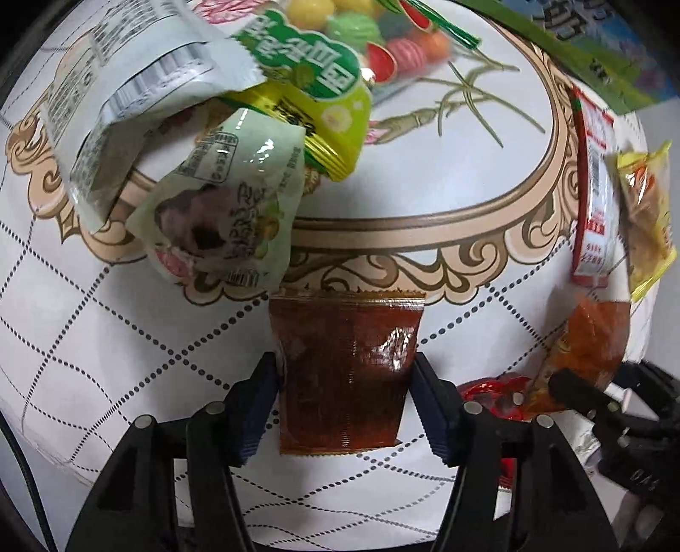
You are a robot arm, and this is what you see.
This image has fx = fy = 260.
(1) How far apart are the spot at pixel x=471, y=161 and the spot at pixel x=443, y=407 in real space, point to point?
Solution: Around 9.3 centimeters.
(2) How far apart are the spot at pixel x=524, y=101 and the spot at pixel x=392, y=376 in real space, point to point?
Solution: Around 14.5 centimeters.
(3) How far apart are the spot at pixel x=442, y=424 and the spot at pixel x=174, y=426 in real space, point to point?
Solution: Around 8.6 centimeters.
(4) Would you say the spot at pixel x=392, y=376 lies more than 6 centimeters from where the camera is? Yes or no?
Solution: Yes.
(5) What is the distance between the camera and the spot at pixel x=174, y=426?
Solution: Around 6.2 centimeters.
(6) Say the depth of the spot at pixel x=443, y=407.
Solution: Around 7.3 centimeters.
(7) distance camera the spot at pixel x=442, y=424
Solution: Around 6.9 centimeters.
